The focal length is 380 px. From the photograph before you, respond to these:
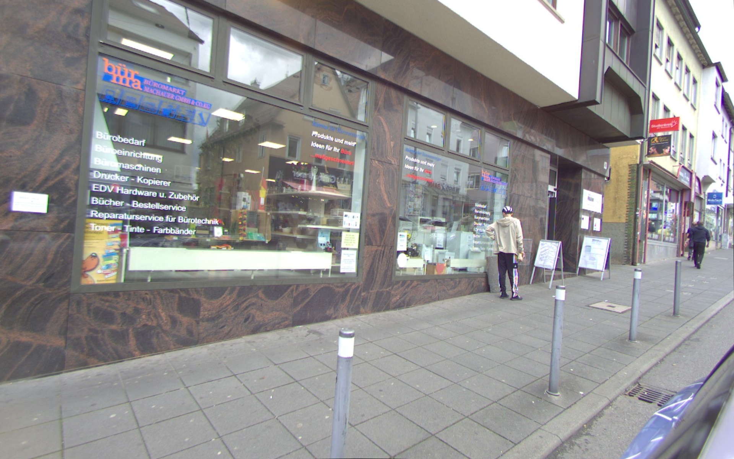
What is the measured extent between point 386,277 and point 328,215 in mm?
1353

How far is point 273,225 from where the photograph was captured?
6.74 meters

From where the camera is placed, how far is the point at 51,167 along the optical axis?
126 inches

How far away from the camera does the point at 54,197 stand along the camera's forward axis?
3.22 meters

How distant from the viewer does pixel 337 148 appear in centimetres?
507

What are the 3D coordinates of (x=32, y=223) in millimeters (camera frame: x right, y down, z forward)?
(-2724, -12, 3138)

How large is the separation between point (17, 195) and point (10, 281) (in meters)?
0.66

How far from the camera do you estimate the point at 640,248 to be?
1341 cm

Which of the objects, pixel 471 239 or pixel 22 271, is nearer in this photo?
pixel 22 271

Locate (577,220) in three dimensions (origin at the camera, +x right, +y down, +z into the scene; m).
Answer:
(5.99, -0.13, 10.55)

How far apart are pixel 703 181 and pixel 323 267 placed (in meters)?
22.8

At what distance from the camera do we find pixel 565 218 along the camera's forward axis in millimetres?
10724

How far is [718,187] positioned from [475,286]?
2612cm

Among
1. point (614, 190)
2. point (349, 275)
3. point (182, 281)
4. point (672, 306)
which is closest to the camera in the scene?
point (182, 281)

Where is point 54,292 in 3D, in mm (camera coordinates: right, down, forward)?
(-2623, 548, 3233)

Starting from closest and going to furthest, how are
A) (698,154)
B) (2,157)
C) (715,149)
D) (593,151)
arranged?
(2,157), (593,151), (698,154), (715,149)

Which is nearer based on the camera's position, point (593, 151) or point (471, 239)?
point (471, 239)

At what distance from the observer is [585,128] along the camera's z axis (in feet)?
33.0

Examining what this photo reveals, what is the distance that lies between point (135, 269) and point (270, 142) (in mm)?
6567

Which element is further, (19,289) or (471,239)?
(471,239)

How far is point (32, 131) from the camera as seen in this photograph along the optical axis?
307 cm

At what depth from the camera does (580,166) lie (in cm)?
1049

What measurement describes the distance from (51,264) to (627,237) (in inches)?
631
